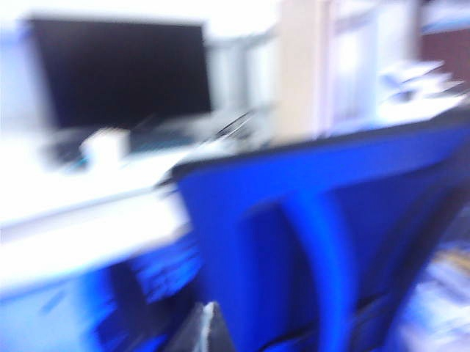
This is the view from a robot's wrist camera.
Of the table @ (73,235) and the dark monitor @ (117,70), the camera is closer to the table.
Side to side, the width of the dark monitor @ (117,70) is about 30.8 cm.
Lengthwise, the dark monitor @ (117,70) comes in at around 49.0 cm.
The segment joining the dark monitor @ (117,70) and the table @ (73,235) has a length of 55.8 cm.
